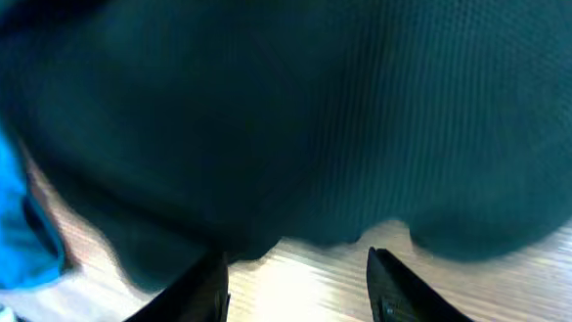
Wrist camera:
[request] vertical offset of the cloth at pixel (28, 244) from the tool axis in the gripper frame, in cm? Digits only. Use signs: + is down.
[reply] 12.4
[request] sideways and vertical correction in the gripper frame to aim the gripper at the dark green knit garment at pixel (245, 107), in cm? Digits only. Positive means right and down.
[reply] -2.6, -2.8
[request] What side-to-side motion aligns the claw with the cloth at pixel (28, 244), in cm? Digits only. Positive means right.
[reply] -24.5
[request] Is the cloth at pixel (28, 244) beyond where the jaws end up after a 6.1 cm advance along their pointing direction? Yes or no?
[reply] Yes.
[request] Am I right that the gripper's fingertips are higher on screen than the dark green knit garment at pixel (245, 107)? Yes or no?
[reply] No.
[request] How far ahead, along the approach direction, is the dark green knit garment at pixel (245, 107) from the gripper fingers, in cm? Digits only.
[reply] 6.3
